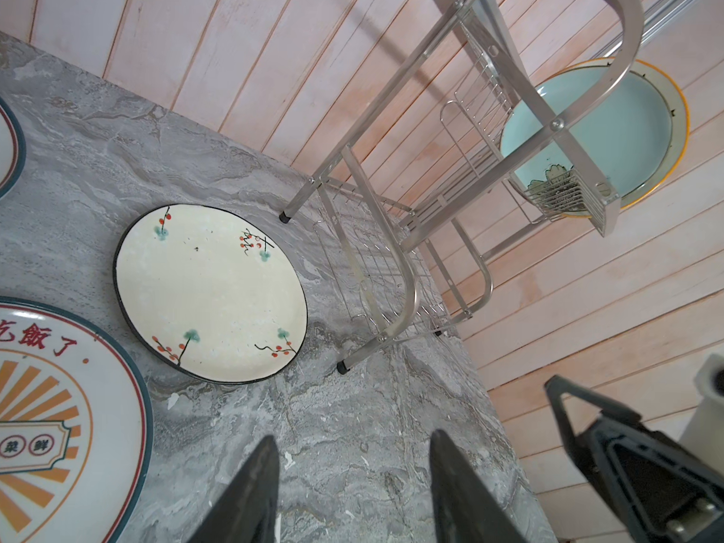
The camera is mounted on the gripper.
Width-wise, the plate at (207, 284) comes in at 19.4 cm.
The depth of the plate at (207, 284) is 32.9 cm.
